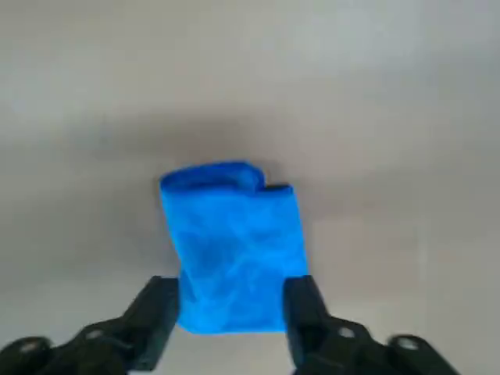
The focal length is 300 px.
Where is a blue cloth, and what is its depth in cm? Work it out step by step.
Pixel: (235, 228)
Edges: (180, 257), (303, 239)
Apparent size = √((303 - 180)² + (257 - 239)²) = 124 px
Real size ≈ 10.2 cm
Depth = focal length · real size / apparent size = 300 · 10.2 / 124 = 24.7 cm
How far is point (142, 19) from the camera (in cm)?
21.8
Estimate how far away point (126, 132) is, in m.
0.242
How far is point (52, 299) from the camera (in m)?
0.289
